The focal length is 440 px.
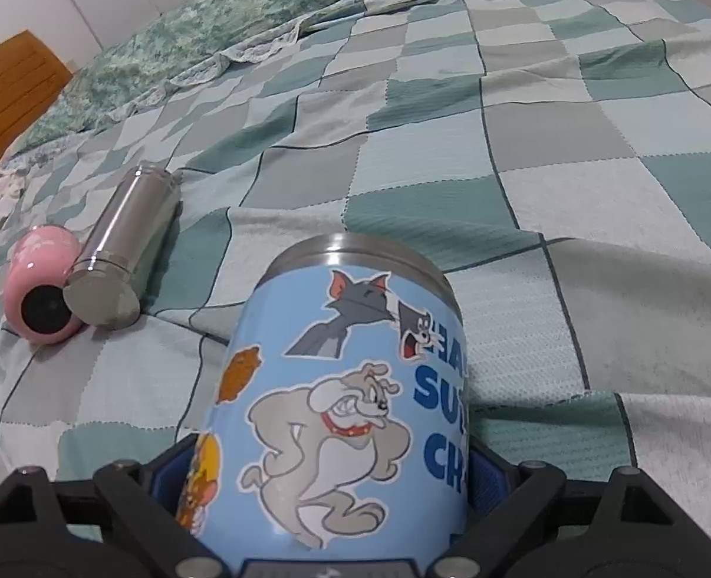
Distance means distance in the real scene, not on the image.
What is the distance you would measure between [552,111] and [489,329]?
0.220 metres

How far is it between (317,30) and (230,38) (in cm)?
22.7

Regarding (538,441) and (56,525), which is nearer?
(56,525)

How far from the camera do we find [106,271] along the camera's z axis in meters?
0.260

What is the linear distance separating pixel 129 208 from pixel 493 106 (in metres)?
0.305

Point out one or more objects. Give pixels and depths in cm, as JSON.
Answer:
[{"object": "pink cup", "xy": [38, 289], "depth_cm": 28.0}, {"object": "flask", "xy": [126, 253], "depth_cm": 28.2}, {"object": "light blue cartoon cup", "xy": [347, 401], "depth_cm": 8.7}]

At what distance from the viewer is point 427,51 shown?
1.587 ft

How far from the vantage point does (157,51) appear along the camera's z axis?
0.947 metres

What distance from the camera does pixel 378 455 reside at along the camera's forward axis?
80mm

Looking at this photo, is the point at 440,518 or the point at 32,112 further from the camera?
the point at 32,112

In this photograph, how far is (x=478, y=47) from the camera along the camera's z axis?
1.484 ft

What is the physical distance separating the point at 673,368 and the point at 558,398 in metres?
0.053

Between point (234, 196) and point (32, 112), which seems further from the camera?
point (32, 112)

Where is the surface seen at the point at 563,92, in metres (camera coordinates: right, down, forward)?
(0.177, -0.170, 0.317)

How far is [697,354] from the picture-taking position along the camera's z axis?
134 mm

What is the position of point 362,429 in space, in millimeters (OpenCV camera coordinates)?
(2, 27, 83)

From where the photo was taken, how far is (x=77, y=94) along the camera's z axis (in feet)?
3.347

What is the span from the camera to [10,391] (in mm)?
275
